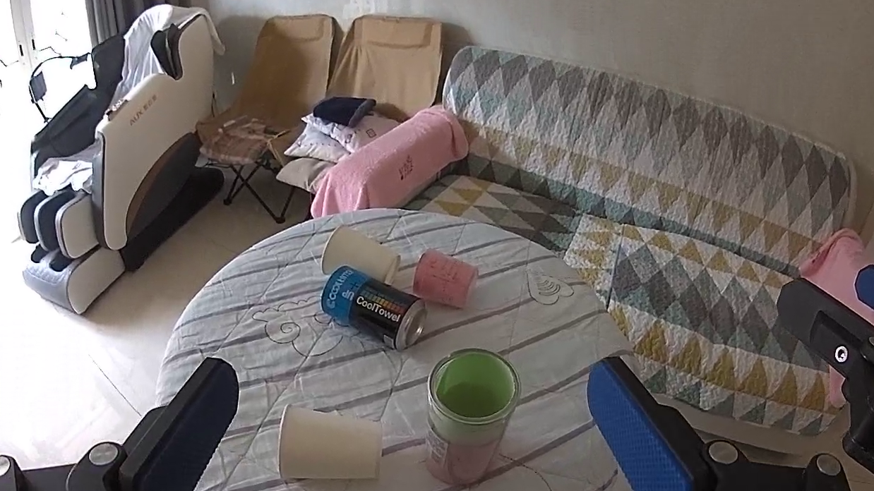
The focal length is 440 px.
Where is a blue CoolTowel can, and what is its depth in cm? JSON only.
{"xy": [374, 307], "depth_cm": 47.4}
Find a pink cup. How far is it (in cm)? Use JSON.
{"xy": [445, 276], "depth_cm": 51.9}
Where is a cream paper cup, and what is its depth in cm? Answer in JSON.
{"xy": [330, 441], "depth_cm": 33.3}
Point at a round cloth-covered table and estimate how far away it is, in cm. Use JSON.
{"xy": [293, 359], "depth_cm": 47.5}
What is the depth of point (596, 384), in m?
0.102
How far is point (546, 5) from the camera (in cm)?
137.5
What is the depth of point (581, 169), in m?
1.371
